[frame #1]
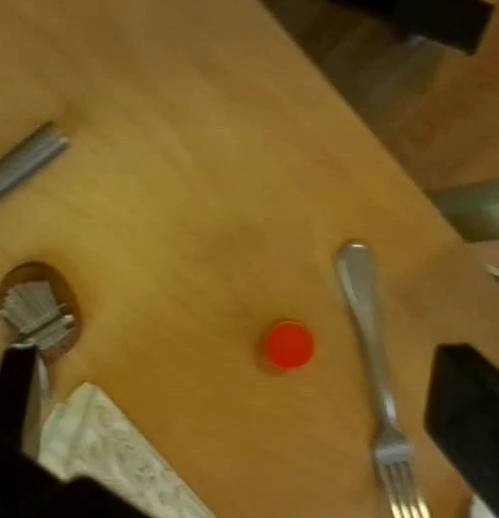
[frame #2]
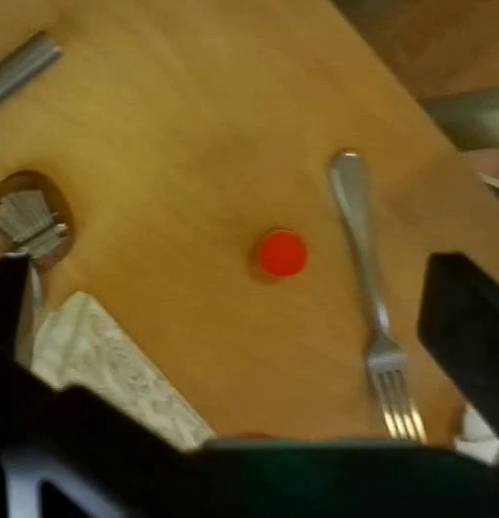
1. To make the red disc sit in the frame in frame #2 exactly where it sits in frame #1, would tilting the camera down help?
no
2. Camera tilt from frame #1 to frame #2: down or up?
down
